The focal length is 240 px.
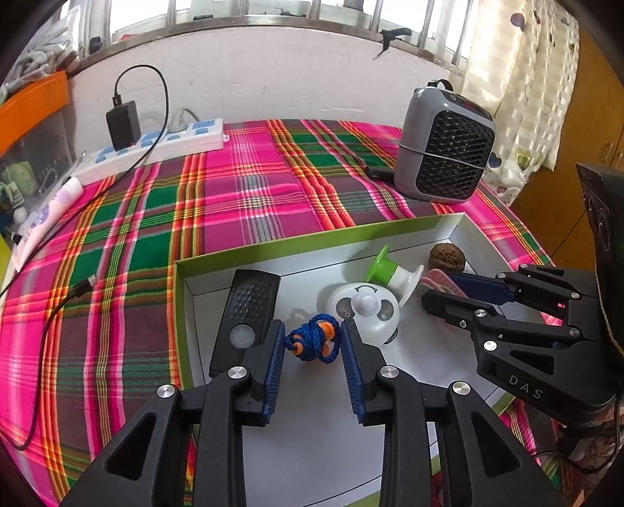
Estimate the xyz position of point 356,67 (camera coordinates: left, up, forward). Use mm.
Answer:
(-96, 425, 382)

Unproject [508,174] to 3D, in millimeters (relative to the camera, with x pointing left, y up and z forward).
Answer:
(-617, 285, 526)

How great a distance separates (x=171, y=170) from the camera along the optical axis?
243mm

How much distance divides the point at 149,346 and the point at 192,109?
0.448 metres

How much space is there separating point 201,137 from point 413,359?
1.098ft

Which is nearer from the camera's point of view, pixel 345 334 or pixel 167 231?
pixel 345 334

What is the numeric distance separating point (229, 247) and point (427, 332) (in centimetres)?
15.7

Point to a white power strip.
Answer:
(156, 148)

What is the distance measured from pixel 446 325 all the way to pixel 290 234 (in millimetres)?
140

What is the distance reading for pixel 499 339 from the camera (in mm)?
92

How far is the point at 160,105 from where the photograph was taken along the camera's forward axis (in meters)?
0.320

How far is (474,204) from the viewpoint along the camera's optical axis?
284 mm

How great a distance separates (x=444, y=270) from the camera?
168mm

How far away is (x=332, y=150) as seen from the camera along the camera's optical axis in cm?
31.3

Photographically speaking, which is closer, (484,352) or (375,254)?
(484,352)

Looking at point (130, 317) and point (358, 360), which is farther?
point (130, 317)

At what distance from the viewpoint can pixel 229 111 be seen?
1.277 ft

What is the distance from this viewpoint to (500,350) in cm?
8.2
